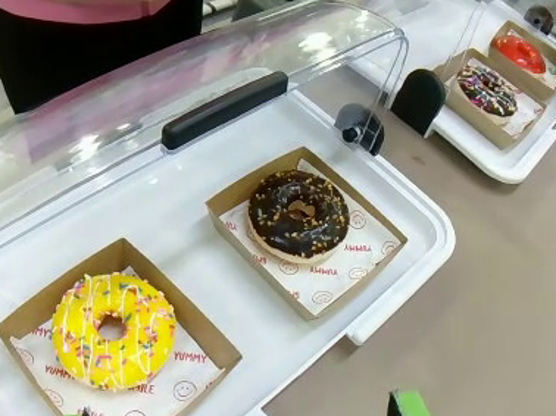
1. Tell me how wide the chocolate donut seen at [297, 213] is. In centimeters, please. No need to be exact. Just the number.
9
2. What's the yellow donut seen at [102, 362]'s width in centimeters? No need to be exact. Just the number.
9
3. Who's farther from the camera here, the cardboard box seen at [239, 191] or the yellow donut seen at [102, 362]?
cardboard box
